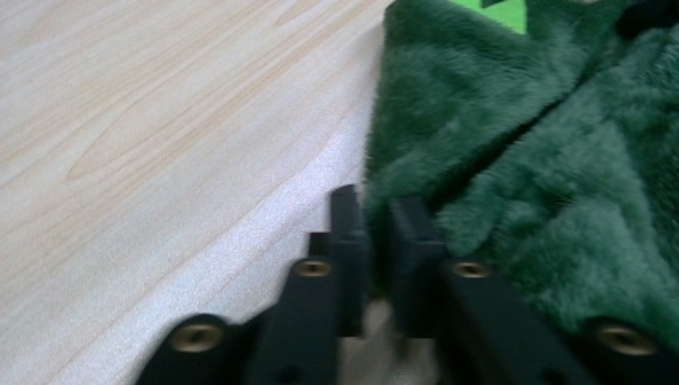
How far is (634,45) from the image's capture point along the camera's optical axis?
11.2 cm

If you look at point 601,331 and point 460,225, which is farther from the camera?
point 460,225

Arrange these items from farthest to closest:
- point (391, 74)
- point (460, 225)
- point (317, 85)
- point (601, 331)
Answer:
1. point (317, 85)
2. point (391, 74)
3. point (460, 225)
4. point (601, 331)

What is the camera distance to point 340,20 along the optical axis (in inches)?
6.16

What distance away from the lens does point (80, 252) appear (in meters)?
0.107

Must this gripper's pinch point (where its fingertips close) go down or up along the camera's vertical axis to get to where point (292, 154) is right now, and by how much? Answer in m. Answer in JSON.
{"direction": "up", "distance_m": 0.021}

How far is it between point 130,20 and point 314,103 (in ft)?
0.298

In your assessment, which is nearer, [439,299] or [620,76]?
[439,299]

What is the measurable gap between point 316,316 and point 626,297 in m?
0.065

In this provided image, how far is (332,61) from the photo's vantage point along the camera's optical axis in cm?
14.6

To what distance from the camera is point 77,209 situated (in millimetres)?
113

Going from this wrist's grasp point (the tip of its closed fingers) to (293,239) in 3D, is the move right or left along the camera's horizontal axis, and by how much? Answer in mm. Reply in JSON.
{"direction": "left", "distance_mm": 24}

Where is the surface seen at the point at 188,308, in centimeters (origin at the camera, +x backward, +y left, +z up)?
(-10.3, 4.5, -3.4)

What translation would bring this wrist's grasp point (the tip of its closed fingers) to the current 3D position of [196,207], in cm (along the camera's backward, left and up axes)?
(-0.2, 5.7, 0.2)

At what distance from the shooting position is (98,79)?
5.32 inches

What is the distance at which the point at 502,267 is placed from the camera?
82 millimetres

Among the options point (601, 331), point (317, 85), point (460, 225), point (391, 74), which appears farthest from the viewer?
point (317, 85)

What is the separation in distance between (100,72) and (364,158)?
0.110m

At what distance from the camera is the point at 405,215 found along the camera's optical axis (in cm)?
8.4

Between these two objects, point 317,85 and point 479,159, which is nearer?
point 479,159

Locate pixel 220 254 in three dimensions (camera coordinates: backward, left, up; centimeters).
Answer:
(-11.0, 3.8, -1.9)

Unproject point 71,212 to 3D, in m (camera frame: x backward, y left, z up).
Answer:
(-0.112, 0.088, -0.006)

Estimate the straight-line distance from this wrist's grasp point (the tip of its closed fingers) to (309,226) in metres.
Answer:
0.020

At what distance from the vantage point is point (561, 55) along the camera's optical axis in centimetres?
10.5

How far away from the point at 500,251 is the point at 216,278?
8.1 cm

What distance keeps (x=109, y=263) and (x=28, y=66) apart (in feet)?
0.305

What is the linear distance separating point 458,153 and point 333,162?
0.155 ft
